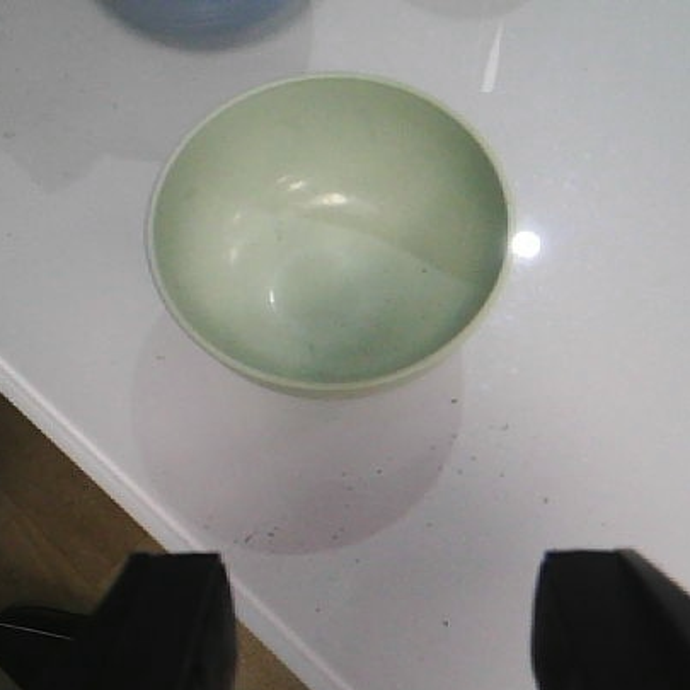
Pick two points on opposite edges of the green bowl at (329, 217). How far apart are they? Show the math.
True size ≈ 12.9 cm
Opposite edges: (149, 235), (506, 235)
Size in pixels = 506 − 149 = 357 px
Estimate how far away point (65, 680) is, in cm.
8.5
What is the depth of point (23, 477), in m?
1.240
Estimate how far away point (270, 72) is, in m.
0.413
